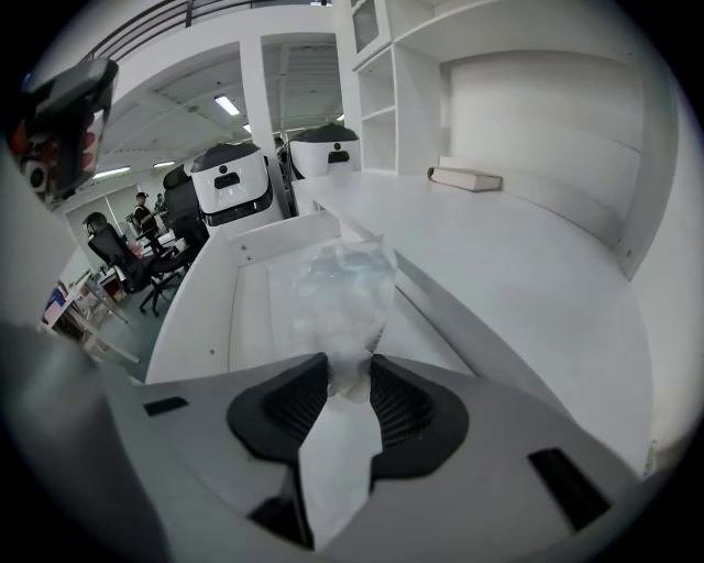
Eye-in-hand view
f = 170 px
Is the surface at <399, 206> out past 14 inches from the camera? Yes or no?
No

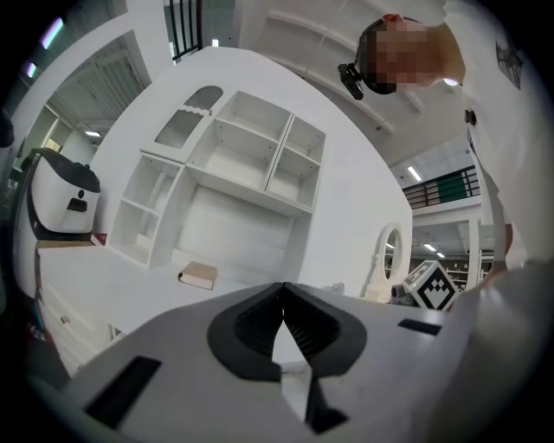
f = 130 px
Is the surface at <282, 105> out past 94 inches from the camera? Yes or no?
No

